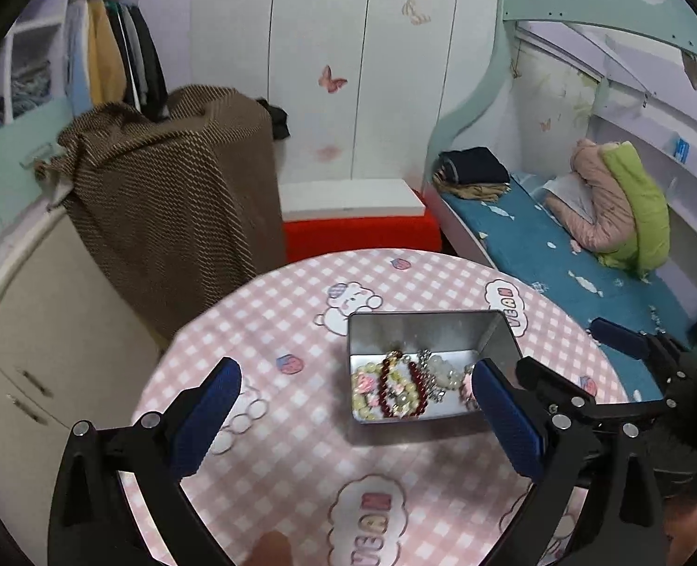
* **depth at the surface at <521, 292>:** 34.8 cm
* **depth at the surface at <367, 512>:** 16.8 cm
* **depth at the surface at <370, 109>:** 111.1 cm
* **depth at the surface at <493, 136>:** 122.6 cm
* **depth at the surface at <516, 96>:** 106.4 cm
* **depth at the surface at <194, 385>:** 24.0 cm
